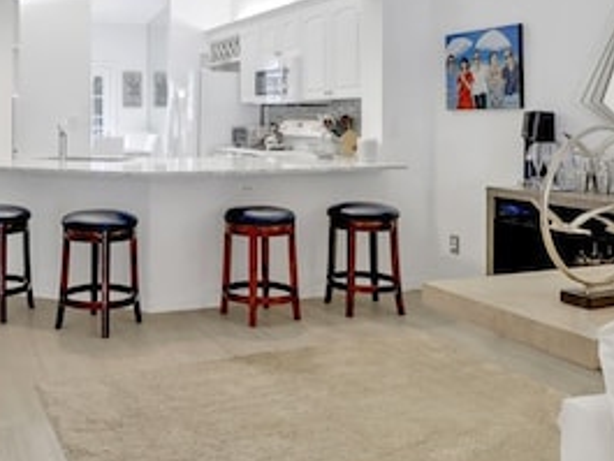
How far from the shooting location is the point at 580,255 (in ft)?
13.2

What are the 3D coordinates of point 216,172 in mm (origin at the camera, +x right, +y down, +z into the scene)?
(-564, -358, 4251)

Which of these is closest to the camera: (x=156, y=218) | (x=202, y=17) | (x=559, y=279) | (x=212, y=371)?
(x=559, y=279)

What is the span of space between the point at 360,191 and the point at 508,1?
58.6 inches

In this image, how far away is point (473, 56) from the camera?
4.81 meters

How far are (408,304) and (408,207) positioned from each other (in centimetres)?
72

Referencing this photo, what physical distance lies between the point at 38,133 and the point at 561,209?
4202 mm

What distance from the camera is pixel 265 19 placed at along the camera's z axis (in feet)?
22.2

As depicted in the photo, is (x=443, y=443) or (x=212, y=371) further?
(x=212, y=371)

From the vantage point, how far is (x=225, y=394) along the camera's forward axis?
3.08 metres

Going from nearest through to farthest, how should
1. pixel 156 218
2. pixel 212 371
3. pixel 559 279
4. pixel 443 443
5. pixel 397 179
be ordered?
pixel 559 279
pixel 443 443
pixel 212 371
pixel 156 218
pixel 397 179

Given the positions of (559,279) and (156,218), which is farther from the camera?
(156,218)

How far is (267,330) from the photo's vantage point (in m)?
4.11

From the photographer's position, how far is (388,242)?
504 centimetres

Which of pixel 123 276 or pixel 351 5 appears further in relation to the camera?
pixel 351 5

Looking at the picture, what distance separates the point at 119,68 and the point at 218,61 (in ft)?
10.9

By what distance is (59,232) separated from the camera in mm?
4253

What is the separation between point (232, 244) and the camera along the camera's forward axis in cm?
455

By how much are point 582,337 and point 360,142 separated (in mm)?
3698

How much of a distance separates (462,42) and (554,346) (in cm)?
362

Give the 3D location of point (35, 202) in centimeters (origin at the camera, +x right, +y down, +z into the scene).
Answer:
(-172, -17, 420)

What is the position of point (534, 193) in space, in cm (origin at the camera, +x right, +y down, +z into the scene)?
(120, -22, 420)

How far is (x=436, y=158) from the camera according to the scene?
5.17 metres
